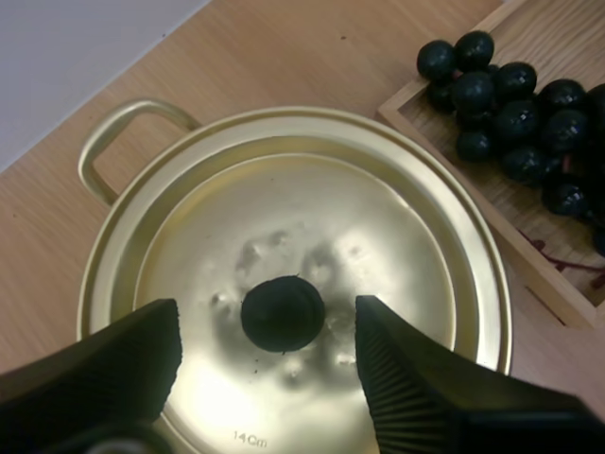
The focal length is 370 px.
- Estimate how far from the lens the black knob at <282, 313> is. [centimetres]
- 11.9 centimetres
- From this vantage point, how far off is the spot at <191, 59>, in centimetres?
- 25.1 centimetres
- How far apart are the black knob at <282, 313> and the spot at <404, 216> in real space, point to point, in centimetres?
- 6.7 centimetres
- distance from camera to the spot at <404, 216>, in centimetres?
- 15.3 centimetres
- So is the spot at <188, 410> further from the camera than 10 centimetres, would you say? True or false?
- true
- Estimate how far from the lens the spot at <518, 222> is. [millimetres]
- 207 millimetres
